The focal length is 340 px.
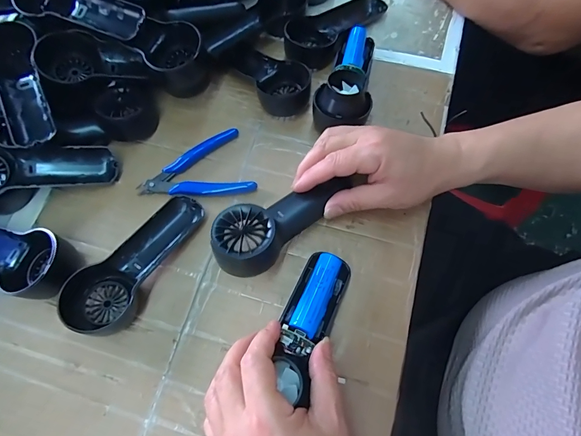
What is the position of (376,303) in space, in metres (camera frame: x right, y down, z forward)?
(0.081, 0.080, 0.323)

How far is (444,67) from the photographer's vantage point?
0.420 metres

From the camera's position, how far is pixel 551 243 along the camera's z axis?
1.094 m

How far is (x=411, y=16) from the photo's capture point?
1.490ft

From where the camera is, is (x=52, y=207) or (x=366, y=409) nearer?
(x=366, y=409)

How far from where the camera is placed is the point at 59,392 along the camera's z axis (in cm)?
29.5

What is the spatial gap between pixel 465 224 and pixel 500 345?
0.761 ft

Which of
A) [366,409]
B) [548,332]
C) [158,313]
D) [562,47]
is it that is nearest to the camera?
[548,332]

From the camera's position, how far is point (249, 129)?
0.392 m

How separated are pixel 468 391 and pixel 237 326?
0.206m

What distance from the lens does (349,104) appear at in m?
0.351

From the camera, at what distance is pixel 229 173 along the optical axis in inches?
14.71

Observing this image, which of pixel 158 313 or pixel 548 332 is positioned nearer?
pixel 548 332

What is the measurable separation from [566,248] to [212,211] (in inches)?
47.17

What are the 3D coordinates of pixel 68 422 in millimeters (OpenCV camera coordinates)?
(-188, 173, 286)

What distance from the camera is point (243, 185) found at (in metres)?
0.353

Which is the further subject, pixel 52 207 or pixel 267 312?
pixel 52 207

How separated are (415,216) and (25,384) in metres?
0.395

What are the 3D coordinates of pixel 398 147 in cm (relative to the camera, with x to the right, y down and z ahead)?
(9.2, -6.0, 29.5)

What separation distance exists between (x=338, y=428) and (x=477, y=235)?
366 mm

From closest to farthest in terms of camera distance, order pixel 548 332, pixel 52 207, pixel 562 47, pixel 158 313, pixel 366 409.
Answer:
pixel 548 332
pixel 366 409
pixel 158 313
pixel 52 207
pixel 562 47

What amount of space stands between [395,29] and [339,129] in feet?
0.701

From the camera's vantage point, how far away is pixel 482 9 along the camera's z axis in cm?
42.0
